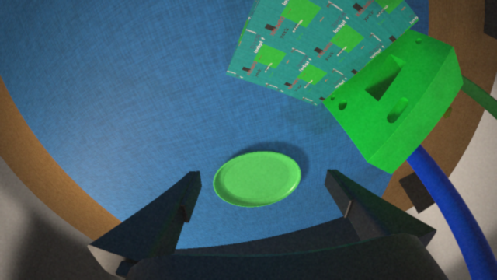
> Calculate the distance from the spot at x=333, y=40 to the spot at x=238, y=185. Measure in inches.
11.7
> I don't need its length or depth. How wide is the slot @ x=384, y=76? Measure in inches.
1.1
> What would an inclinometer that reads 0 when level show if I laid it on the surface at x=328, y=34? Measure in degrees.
28
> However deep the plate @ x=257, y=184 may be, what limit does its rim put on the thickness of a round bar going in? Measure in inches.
6.4
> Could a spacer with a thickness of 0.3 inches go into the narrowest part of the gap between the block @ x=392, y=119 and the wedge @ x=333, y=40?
No
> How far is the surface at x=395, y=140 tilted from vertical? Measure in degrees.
90
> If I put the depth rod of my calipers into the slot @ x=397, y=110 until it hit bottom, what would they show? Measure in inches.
0.3
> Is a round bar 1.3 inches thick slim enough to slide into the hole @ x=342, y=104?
No
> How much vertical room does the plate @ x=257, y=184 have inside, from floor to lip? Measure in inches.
0.4
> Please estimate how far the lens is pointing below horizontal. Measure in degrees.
51
